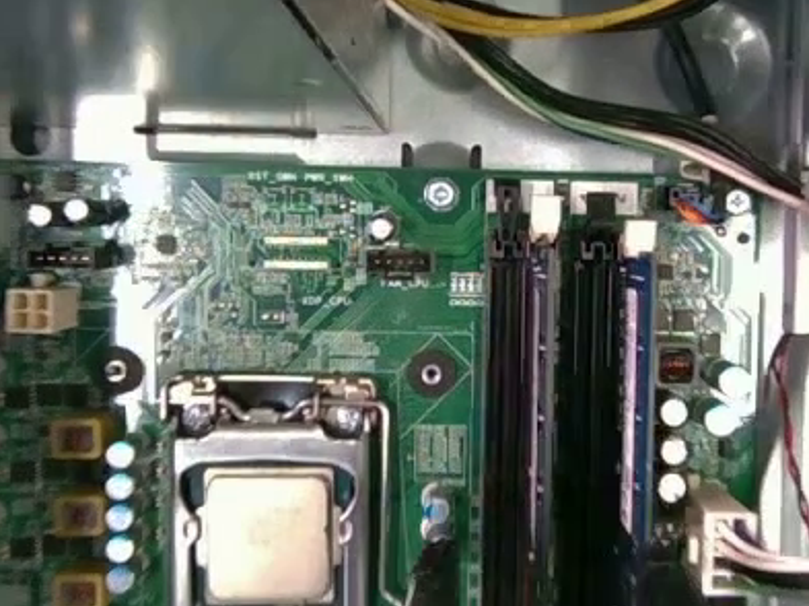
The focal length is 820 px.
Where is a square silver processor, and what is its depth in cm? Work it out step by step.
Location: (264, 516)
Edges: (265, 468), (265, 604)
Size in the image = 604 - 468 = 136 px
Real size ≈ 3.3 cm
Distance from the camera = focal length × real size / size in the image = 820 × 3.3 / 136 = 19.9 cm
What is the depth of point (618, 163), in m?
0.206
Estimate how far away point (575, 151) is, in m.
0.207
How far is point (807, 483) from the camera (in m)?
0.219
